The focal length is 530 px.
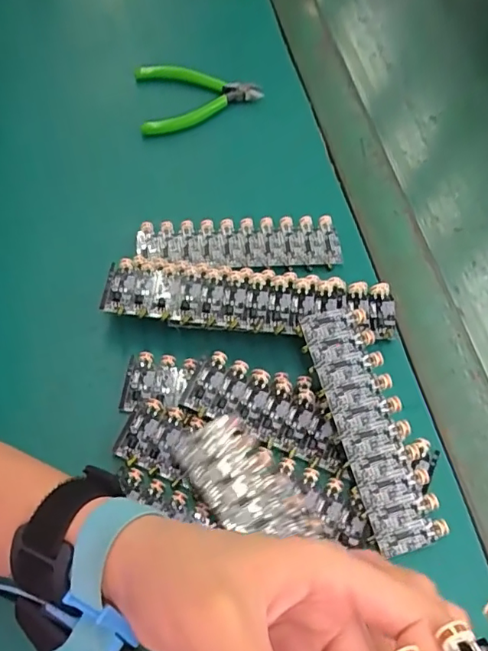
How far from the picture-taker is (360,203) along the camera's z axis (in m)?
0.45

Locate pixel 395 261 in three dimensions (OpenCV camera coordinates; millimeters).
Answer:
(114, -45, 430)

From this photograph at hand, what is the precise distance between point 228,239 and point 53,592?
0.29m

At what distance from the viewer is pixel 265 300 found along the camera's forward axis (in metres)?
0.38

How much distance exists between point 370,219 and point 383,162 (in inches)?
2.44

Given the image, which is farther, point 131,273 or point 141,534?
point 131,273

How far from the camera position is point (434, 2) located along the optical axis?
1508mm

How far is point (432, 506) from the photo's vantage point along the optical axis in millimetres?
320

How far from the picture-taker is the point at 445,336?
0.39 meters

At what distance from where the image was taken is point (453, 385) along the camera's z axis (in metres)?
0.37

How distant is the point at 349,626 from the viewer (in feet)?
0.57

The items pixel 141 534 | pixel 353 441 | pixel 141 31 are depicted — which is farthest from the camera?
pixel 141 31

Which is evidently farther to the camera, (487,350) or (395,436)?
(487,350)

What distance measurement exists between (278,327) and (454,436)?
13.4cm

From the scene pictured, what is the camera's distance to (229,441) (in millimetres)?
314

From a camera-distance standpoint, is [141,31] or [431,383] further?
[141,31]

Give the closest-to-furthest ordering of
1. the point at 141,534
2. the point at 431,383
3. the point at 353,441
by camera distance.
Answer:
the point at 141,534, the point at 353,441, the point at 431,383

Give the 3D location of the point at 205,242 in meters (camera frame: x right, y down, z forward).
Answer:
(-0.031, -0.061, 0.421)

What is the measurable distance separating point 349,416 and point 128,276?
0.18 metres

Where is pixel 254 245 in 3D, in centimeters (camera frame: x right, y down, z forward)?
(0.6, -5.9, 42.3)

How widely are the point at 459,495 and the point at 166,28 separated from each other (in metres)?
0.85

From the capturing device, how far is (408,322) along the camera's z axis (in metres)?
0.40

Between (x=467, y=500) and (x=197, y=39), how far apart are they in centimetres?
92.2
